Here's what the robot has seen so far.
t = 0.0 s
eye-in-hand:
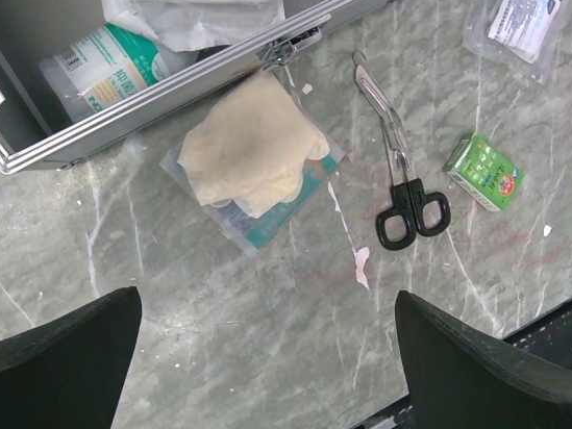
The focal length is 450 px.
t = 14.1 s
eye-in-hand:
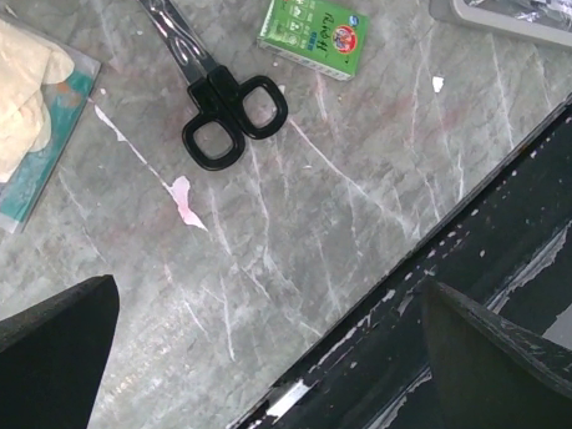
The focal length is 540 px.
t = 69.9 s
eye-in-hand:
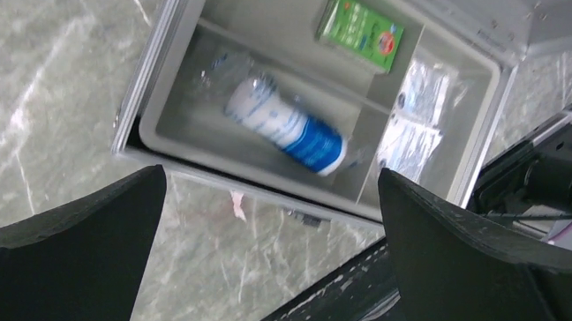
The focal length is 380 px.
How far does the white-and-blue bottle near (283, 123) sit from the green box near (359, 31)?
roughly 85 millimeters

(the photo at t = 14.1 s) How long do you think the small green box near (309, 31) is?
roughly 58 millimeters

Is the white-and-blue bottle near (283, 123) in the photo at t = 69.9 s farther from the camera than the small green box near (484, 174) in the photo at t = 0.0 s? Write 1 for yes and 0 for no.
0

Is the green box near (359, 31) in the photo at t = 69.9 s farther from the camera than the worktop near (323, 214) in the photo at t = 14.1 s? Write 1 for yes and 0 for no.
0

